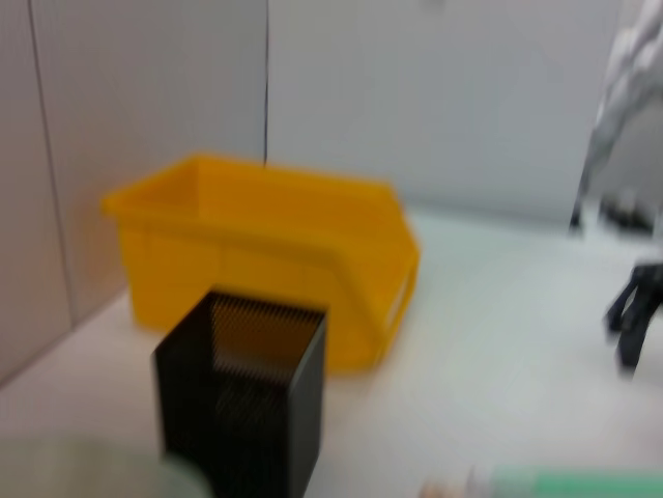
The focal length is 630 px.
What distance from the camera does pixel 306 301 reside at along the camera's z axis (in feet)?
1.469

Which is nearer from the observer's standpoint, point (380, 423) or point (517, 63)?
point (380, 423)

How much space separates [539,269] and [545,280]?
25mm

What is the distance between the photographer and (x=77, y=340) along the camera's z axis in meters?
0.507

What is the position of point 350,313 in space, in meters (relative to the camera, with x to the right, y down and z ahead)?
(0.018, 0.044, 0.439)

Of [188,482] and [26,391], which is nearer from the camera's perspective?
[188,482]

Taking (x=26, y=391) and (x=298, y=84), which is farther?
(x=298, y=84)

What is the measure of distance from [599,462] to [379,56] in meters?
0.536

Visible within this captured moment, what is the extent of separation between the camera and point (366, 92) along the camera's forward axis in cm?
79.8

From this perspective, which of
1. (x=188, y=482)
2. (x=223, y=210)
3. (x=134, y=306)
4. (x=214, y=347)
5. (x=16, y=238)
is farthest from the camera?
(x=223, y=210)

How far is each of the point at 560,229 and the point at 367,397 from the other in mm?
471

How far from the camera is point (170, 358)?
1.010 ft

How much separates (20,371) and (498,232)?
0.532 metres

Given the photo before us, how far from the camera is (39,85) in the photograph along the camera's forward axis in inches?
17.09

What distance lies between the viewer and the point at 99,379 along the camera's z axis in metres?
0.465

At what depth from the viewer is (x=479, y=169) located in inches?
31.73

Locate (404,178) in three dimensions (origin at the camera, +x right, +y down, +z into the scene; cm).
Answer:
(10.5, -9.5, 83.1)

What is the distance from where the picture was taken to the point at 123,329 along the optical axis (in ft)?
1.721

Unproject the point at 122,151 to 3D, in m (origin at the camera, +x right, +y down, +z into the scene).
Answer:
(-0.171, -0.084, 0.539)

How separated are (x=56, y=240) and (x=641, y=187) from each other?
8.438ft

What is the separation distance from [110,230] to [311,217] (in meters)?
0.172

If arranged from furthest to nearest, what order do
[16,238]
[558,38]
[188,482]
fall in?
[558,38], [16,238], [188,482]

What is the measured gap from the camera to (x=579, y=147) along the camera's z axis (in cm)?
77.2
